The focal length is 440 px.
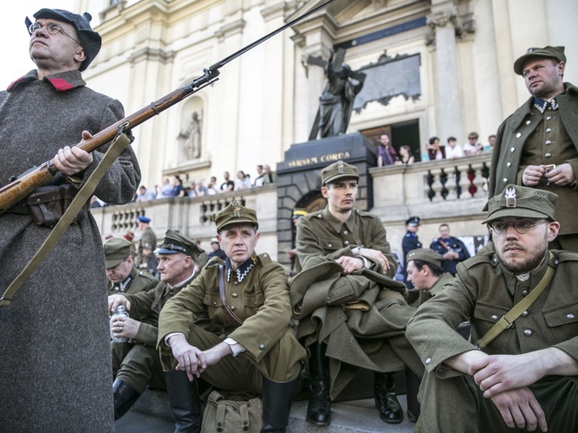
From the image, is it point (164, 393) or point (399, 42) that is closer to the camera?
point (164, 393)

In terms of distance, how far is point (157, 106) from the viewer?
6.63 feet

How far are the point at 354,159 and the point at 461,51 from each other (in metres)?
6.77

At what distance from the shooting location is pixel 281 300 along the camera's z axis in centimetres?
284

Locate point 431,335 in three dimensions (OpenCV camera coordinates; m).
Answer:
(0.66, 0.55, 2.03)

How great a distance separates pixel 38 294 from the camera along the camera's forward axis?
162 centimetres

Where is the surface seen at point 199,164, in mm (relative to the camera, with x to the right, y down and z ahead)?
(-3779, -2179, 18378)

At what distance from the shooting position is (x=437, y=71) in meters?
13.8

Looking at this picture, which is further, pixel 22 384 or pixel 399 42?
pixel 399 42

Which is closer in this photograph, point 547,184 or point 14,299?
point 14,299

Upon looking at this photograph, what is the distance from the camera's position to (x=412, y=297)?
416 cm

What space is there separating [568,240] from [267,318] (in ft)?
6.37

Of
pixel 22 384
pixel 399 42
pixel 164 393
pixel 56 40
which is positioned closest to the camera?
pixel 22 384

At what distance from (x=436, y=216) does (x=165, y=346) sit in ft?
23.7

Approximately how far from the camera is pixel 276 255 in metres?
11.6

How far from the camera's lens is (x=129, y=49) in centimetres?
2199

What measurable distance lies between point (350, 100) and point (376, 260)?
7.81 m

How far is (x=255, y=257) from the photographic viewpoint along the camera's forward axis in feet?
10.8

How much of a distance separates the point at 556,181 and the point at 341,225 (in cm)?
159

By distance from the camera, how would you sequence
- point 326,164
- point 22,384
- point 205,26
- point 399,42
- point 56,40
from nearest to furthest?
point 22,384 → point 56,40 → point 326,164 → point 399,42 → point 205,26

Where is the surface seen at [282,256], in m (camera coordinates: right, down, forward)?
(-0.16, 1.02, 11.08)

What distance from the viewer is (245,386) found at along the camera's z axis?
114 inches

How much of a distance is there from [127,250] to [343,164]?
2233 millimetres
